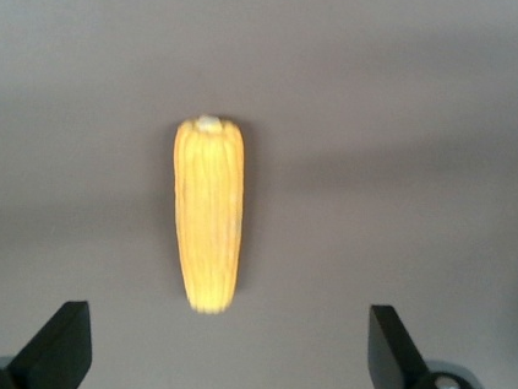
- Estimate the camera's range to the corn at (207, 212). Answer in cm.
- It's roughly 34.0 cm from the lens.
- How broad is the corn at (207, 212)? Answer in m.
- 0.050 m
